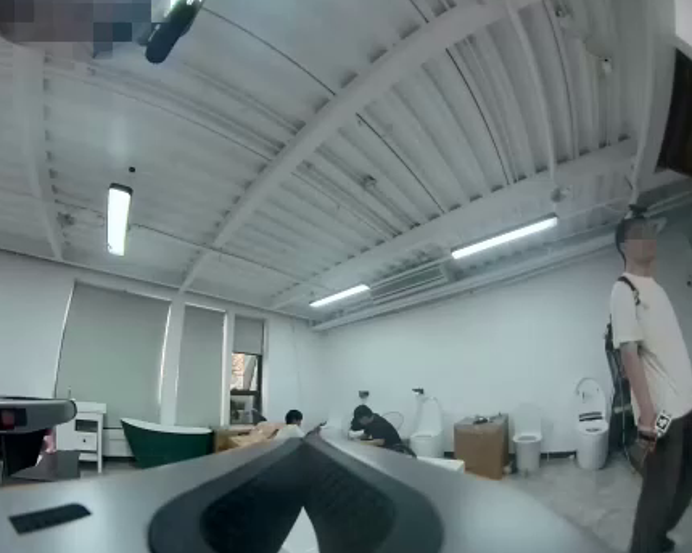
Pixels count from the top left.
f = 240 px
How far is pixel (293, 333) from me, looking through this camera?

approximately 504.3 cm

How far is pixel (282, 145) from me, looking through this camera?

approximately 178.4 cm

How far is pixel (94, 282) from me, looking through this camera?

approximately 253.1 cm

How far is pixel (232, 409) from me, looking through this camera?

approximately 359.1 cm

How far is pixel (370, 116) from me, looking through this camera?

approximately 166.8 cm

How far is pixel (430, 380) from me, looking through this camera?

approximately 371.5 cm

